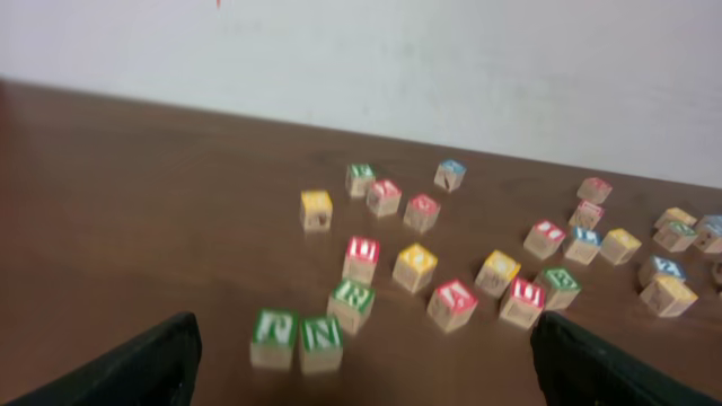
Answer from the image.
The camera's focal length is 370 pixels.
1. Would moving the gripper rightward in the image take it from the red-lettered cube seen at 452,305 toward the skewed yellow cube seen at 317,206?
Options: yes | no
no
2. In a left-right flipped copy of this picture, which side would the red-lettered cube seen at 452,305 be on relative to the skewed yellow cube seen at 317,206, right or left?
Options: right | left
left
